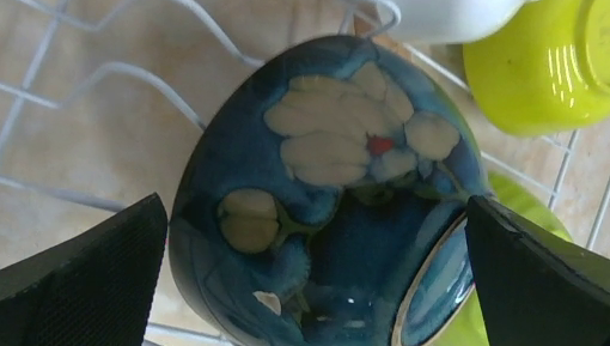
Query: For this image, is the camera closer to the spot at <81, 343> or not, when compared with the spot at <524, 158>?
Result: yes
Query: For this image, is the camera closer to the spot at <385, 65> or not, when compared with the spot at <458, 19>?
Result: yes
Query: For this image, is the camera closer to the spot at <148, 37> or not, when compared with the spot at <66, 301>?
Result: no
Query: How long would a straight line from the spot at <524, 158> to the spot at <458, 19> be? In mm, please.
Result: about 189 mm
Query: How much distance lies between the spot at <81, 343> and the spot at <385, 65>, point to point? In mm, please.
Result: about 113 mm
